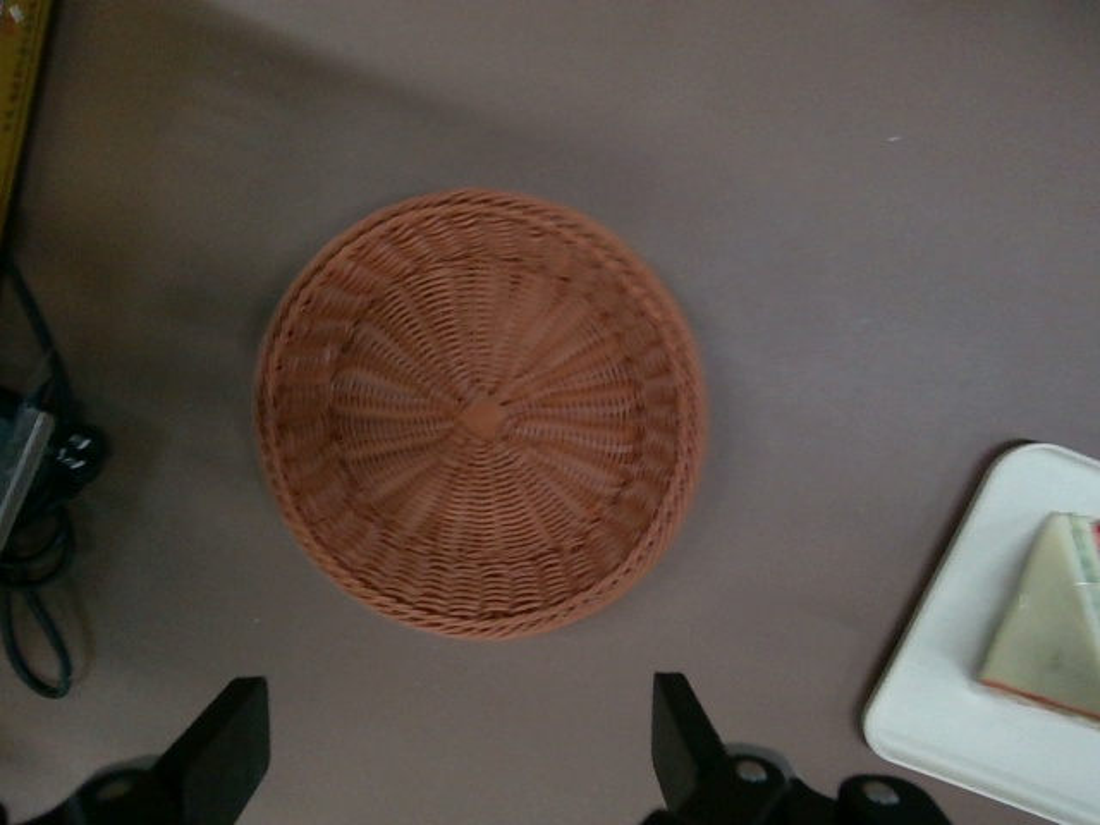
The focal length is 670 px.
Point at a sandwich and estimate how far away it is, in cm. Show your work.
Pixel: (1052, 616)
Edge pixels: (1038, 533), (1038, 702)
Apparent size = 702 - 533 = 169 px
Physical size: about 12.4 cm
Distance from the camera = focal length * physical size / apparent size = 670 * 12.4 / 169 = 49.2 cm
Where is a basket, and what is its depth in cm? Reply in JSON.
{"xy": [482, 415], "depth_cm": 46.6}
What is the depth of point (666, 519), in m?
0.43
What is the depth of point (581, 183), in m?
0.45
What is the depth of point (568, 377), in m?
0.46
